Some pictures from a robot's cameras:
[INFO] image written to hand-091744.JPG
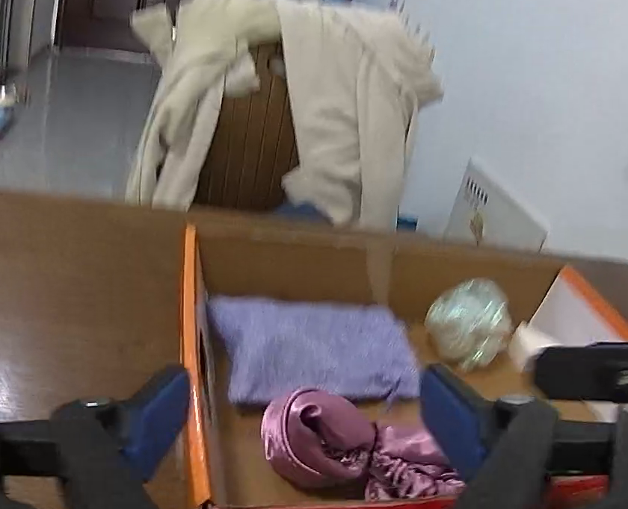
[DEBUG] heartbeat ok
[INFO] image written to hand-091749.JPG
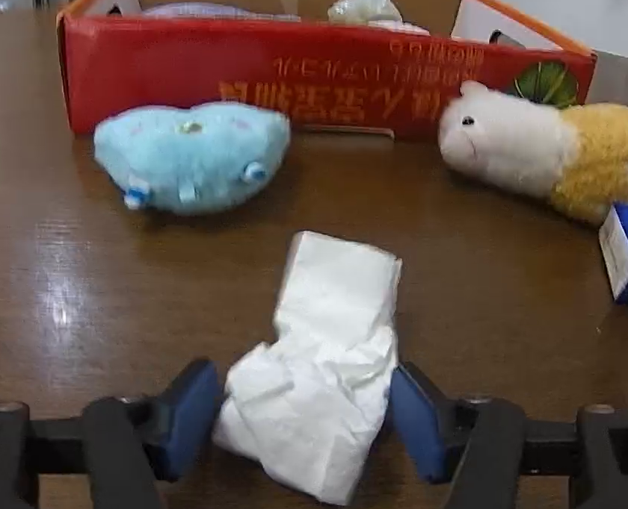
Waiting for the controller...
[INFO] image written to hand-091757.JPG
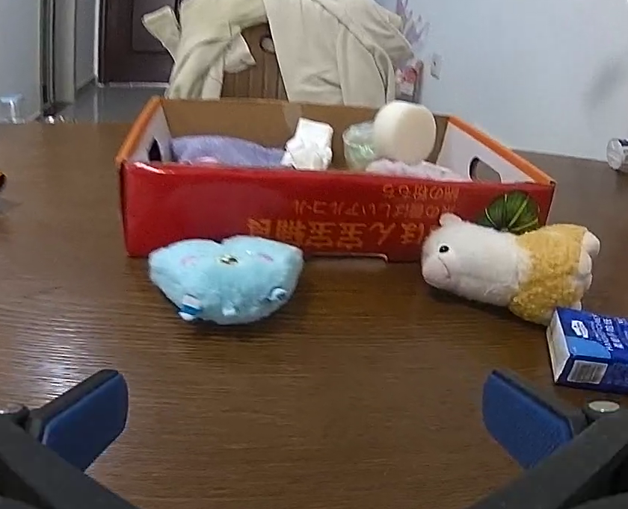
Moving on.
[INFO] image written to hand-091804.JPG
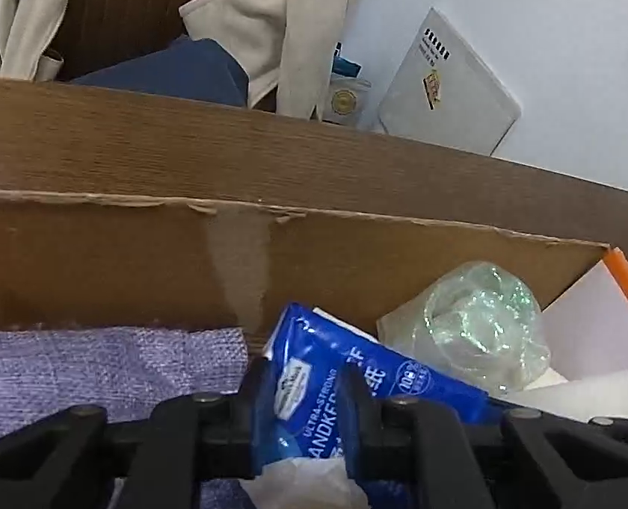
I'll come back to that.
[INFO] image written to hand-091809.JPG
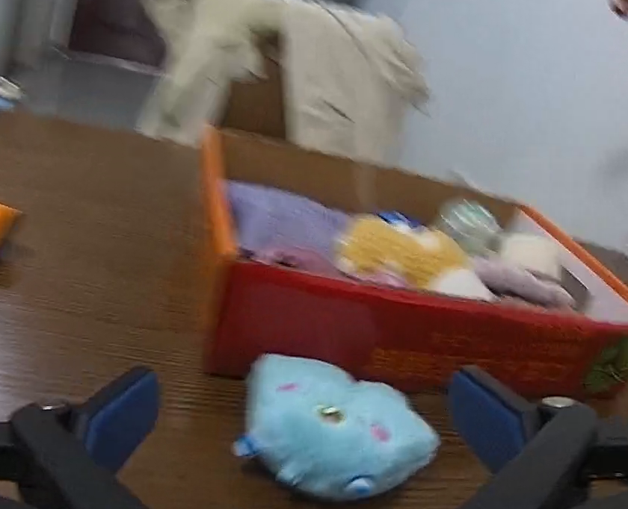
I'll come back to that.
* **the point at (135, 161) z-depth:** 20.1 in.
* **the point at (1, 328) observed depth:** 10.0 in.
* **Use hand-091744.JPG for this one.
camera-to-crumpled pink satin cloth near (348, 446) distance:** 10.7 in.
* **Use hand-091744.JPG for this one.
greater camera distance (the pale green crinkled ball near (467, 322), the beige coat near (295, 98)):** The beige coat.
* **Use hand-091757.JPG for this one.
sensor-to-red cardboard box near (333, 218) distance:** 15.2 in.
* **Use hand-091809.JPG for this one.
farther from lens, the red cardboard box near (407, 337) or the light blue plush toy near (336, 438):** The red cardboard box.
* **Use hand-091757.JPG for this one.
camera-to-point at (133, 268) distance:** 14.4 in.
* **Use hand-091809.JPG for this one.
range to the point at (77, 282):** 12.4 in.
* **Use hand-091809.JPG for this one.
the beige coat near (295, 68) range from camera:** 42.1 in.
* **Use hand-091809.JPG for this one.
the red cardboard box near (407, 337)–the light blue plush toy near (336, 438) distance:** 3.5 in.
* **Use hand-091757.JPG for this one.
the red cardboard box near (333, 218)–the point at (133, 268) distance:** 5.5 in.
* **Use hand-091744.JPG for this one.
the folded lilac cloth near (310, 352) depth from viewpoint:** 13.8 in.
